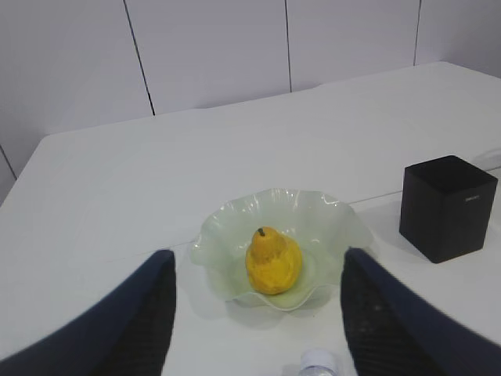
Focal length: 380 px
Q: In this picture, the yellow pear is left of the gripper or right?
A: Confirmed: right.
Q: How far does the hand have to reach forward to get level with the yellow pear? Round it.
A: Looks like 0.27m.
Q: is the bottle left of the jaws
(Y/N)
A: N.
Q: From the wrist camera's point of view, how high or low is the bottle relative to the gripper's aim? Round it.
A: Looks like 0.20m down.
